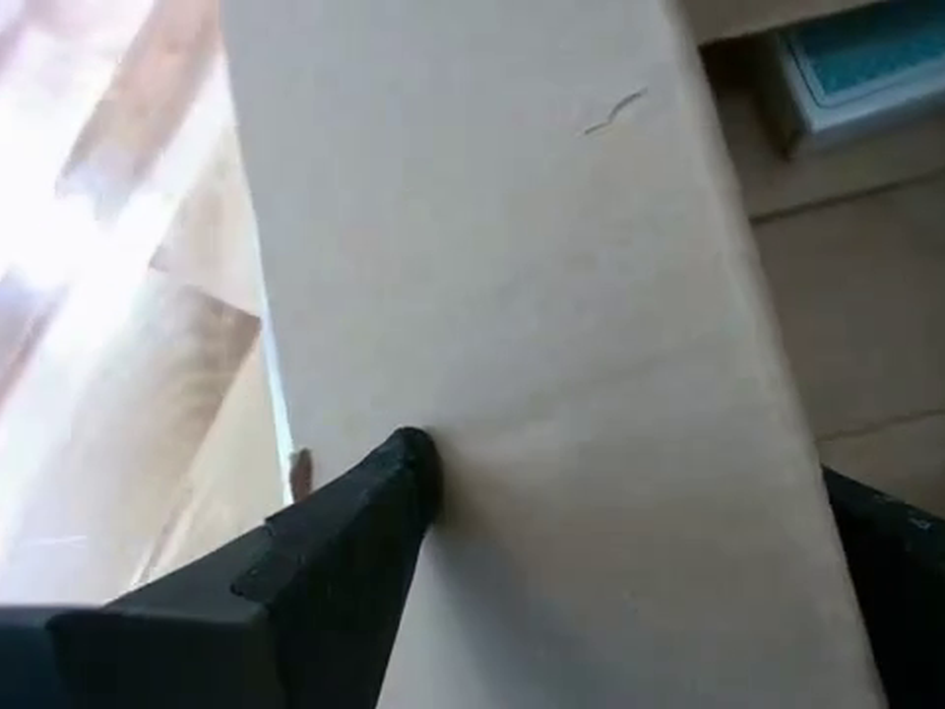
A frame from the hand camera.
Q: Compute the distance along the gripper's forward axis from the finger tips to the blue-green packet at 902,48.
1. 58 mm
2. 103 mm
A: 2.
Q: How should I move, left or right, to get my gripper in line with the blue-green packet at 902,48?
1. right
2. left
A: 1.
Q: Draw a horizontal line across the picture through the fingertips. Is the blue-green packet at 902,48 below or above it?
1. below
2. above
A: 2.
